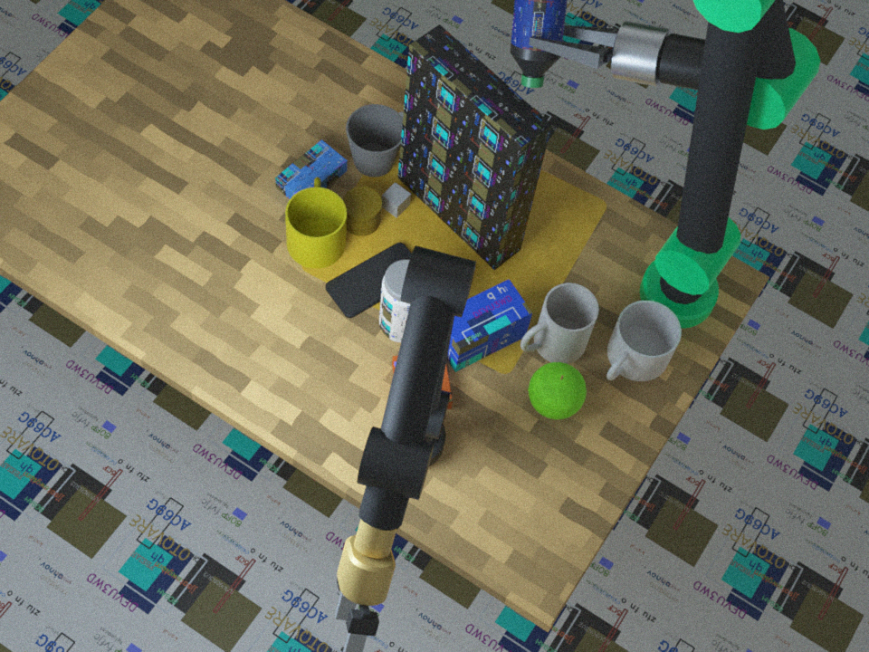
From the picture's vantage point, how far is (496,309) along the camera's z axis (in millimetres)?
1964

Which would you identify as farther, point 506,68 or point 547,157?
point 506,68

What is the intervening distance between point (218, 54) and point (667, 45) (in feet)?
2.681

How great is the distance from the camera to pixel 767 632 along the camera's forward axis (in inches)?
103.13

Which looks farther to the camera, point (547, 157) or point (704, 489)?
point (704, 489)

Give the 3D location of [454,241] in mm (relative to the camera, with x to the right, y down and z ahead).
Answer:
(31, -128, 2101)

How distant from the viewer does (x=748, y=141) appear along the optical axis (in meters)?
3.152

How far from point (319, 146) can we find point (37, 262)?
455mm

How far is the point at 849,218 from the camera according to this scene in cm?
307.4

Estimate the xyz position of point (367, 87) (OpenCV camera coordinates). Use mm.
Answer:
(-108, -383, 2224)

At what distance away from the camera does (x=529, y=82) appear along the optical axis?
1837 millimetres

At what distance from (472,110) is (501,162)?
0.265ft

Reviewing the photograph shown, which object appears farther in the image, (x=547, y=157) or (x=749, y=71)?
(x=547, y=157)

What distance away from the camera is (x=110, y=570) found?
2.583 m

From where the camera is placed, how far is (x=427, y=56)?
1.855m

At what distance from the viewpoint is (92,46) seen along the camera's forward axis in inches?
87.49

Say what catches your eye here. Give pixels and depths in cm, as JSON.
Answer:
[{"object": "cylinder", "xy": [362, 210], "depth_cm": 205.9}, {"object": "cube", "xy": [396, 200], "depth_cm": 209.1}]

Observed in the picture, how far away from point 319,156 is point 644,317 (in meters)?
0.550
